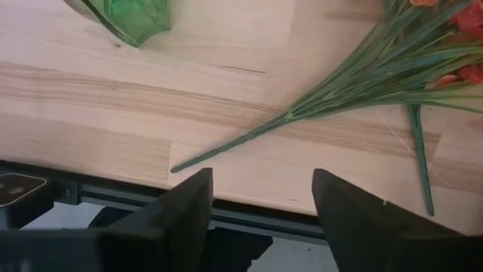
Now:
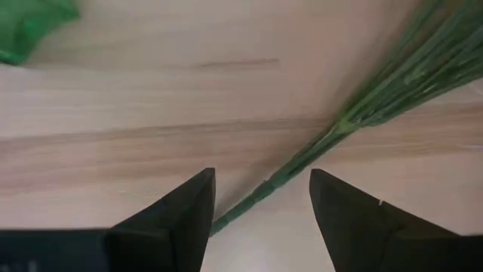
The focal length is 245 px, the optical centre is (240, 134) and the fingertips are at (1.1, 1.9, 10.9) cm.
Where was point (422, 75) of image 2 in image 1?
[333, 97]
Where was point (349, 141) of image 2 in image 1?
[293, 126]
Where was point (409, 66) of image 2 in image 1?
[327, 91]
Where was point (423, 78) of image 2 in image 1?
[334, 99]
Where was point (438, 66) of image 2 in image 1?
[343, 94]
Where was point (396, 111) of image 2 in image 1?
[319, 114]
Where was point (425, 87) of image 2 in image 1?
[336, 103]
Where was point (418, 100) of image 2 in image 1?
[332, 111]
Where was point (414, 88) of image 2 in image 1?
[330, 103]
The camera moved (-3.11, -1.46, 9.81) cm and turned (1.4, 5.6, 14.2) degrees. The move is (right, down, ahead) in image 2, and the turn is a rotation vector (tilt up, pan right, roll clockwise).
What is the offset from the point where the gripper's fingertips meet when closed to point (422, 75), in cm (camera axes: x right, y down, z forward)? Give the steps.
Same point in image 1: (333, 97)
Lens distortion: small
With the camera's turn undone = (333, 97) rotated by (-1.4, -5.6, -14.2) degrees = (296, 86)
Parallax in x = 296 − 422 = -126 px
Pixels from centre = 296 − 240 = 56 px
Depth = (focal length × move right − pixels from centre × move ahead) ÷ parallax = (245 × (-3.11) − 56 × 9.81) ÷ (-126) = (-761.95 − 549.36) ÷ (-126) = -1311.31 ÷ (-126) = 10.4 cm
Right of the camera = (x − centre x) × depth ÷ focal length = (422 − 240) × 10.4 ÷ 245 = 7.7 cm
Down from the camera = (y − centre y) × depth ÷ focal length = (75 − 134) × 10.4 ÷ 245 = -2.5 cm
Offset = (right, down, depth) − fingertips = (7.7, -2.5, 10.4) − (1.1, 1.9, 10.9) = (6.6, -4.4, -0.5) cm
If I closed now, would that point be between the fingertips? no
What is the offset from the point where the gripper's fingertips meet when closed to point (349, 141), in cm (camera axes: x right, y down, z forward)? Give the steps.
Same point in image 1: (293, 126)
Lens distortion: small
With the camera's turn undone = (293, 126) rotated by (-1.4, -5.6, -14.2) degrees = (266, 122)
Parallax in x = 266 − 349 = -83 px
Pixels from centre = 266 − 240 = 26 px
Depth = (focal length × move right − pixels from centre × move ahead) ÷ parallax = (245 × (-3.11) − 26 × 9.81) ÷ (-83) = (-761.95 − 255.06) ÷ (-83) = -1017.01 ÷ (-83) = 12.3 cm
Right of the camera = (x − centre x) × depth ÷ focal length = (349 − 240) × 12.3 ÷ 245 = 5.5 cm
Down from the camera = (y − centre y) × depth ÷ focal length = (141 − 134) × 12.3 ÷ 245 = 0.4 cm
Offset = (right, down, depth) − fingertips = (5.5, 0.4, 12.3) − (1.1, 1.9, 10.9) = (4.4, -1.5, 1.4) cm
If I closed now, would that point be between the fingertips? no
